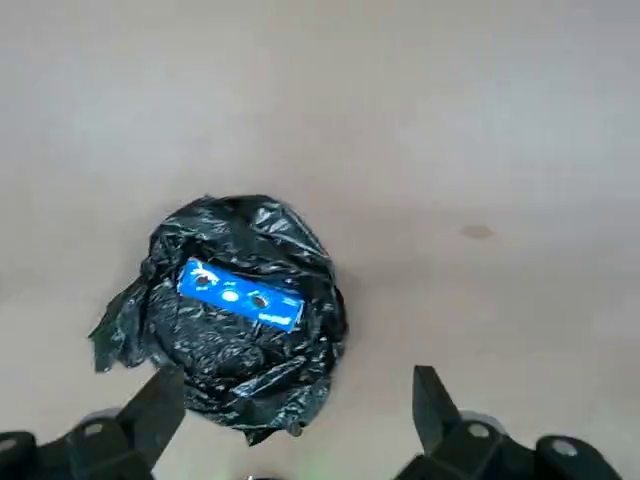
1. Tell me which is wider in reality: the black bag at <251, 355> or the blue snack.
the black bag
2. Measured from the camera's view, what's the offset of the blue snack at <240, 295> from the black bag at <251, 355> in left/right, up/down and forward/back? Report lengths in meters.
0.001 metres left, 0.109 metres up and 0.079 metres back
